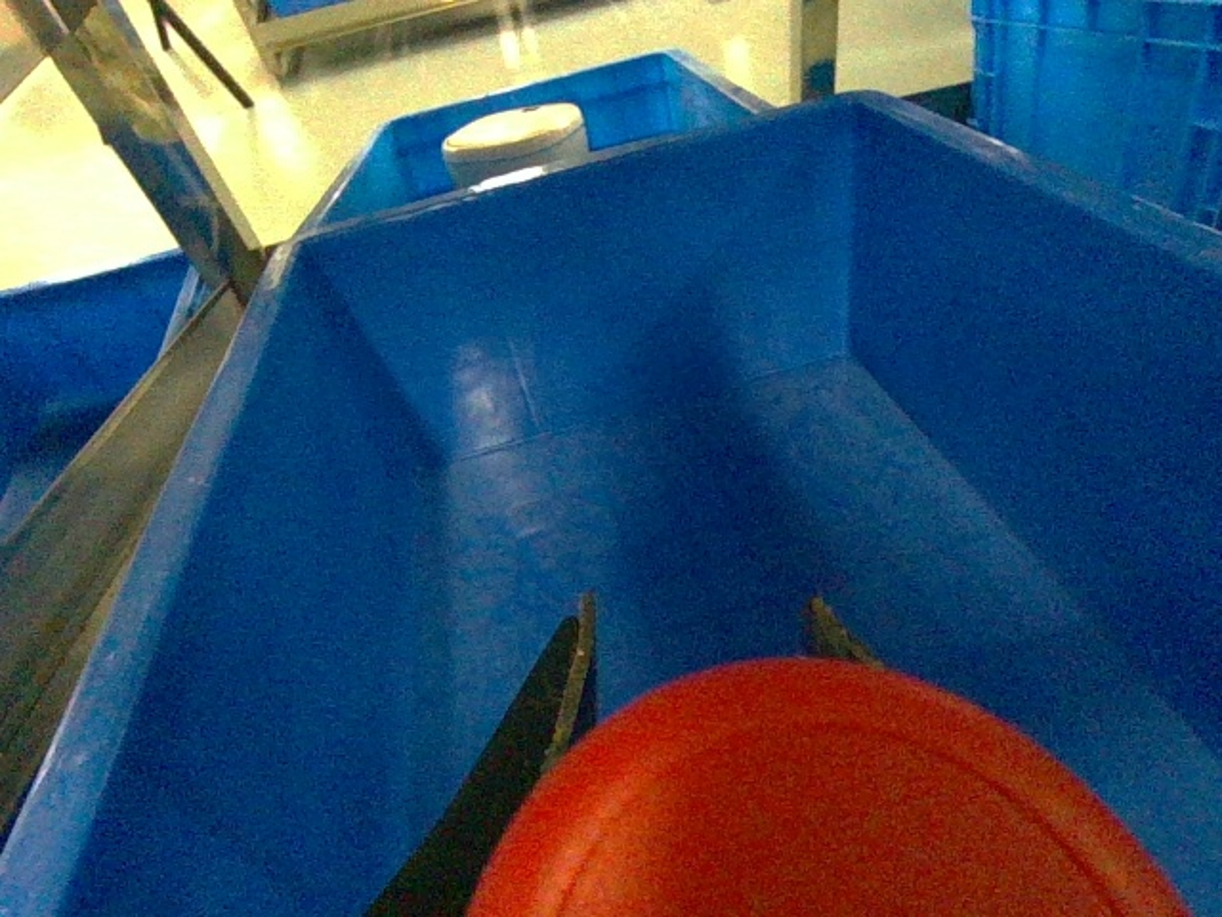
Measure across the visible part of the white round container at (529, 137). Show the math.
Real size ≈ 13.8 cm
Edges: (446, 159), (583, 124)
Size in pixels = √((583 − 446)² + (159 − 124)²) = 141 px
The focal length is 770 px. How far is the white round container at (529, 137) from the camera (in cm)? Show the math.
Depth = focal length × real size / size in pixels = 770 × 13.8 / 141 = 75.4 cm
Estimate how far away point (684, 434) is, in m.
0.504
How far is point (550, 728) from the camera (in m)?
0.077
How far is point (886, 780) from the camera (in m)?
0.073
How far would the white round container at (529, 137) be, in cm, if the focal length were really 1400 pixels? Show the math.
Depth = focal length × real size / size in pixels = 1400 × 13.8 / 141 = 137.0 cm
